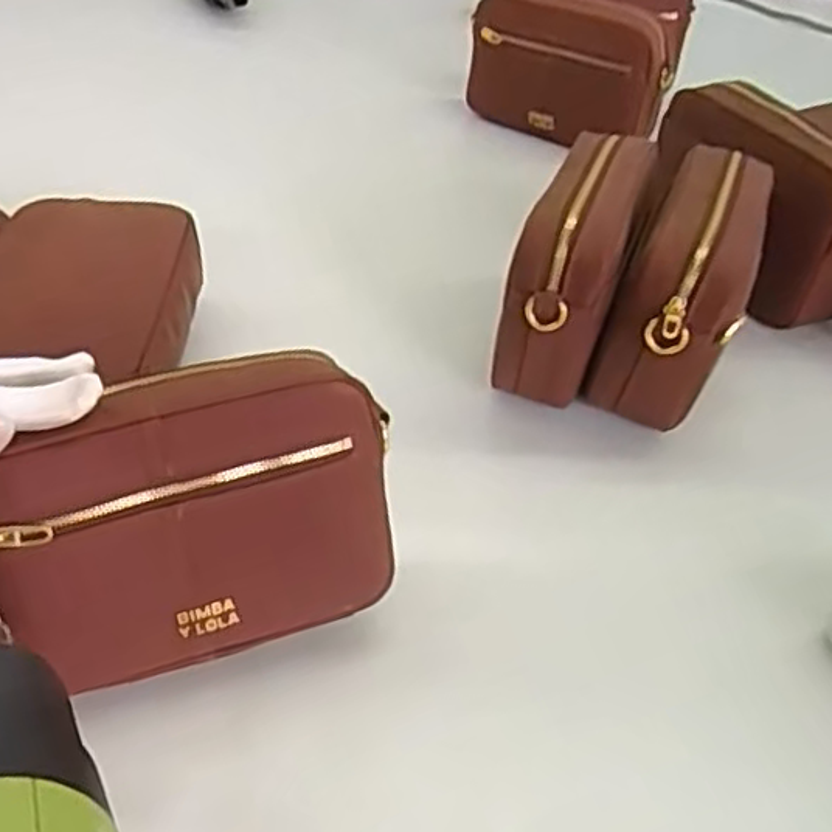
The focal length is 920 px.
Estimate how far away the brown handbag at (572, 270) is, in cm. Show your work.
Opposite edges: (608, 135), (525, 399)
Physical span ≈ 18.1 cm
Apparent span = sqrt((608 - 525)^2 + (399 - 135)^2) = 277 px
Distance = focal length * physical span / apparent span = 920 * 18.1 / 277 = 60.1 cm
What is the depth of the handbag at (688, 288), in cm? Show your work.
Opposite edges: (741, 153), (634, 422)
Physical span ≈ 18.8 cm
Apparent span = sqrt((741 - 634)^2 + (422 - 153)^2) = 289 px
Distance = focal length * physical span / apparent span = 920 * 18.8 / 289 = 59.8 cm
